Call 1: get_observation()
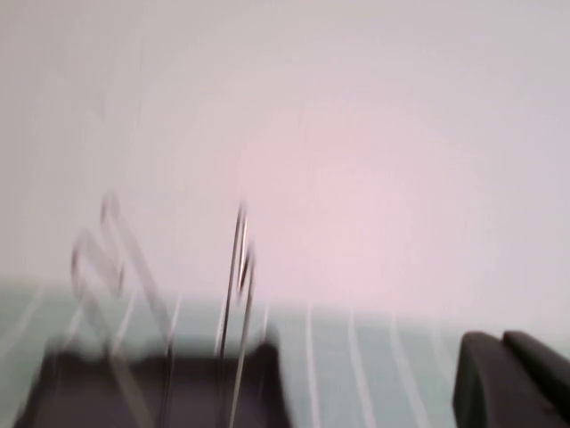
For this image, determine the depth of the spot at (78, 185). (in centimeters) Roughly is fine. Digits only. 57
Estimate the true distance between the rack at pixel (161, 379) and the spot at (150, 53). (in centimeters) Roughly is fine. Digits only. 30
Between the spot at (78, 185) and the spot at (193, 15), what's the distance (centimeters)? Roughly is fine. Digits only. 21
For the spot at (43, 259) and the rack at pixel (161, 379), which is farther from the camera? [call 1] spot at (43, 259)
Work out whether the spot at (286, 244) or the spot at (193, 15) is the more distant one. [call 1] spot at (286, 244)
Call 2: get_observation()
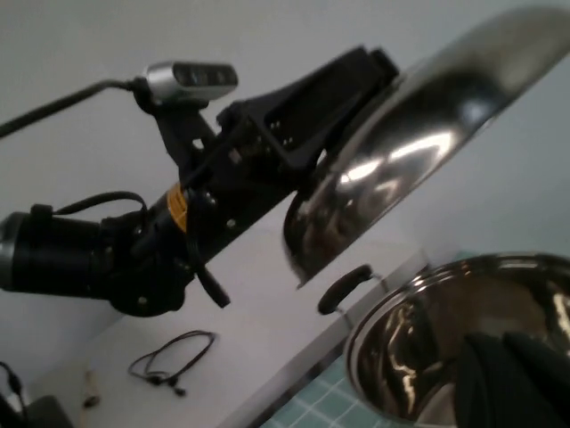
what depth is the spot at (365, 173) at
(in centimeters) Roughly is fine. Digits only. 26
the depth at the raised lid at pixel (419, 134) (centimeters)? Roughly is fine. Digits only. 25
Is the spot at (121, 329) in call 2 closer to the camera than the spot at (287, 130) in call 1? nope
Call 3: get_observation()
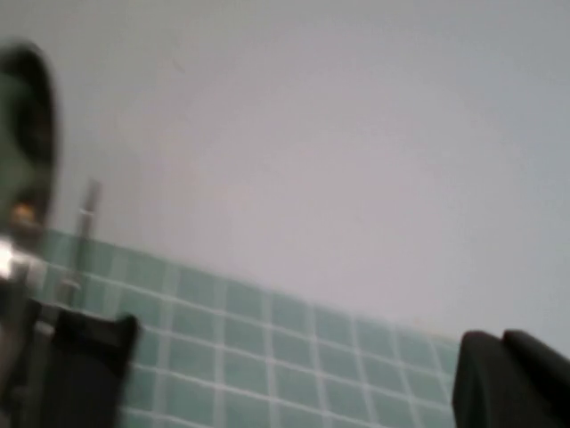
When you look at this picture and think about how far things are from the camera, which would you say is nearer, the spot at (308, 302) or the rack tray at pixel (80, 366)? rack tray at pixel (80, 366)
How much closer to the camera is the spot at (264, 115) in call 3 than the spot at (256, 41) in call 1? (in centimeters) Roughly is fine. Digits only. 7
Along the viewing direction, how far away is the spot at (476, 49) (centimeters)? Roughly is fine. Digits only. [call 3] 43
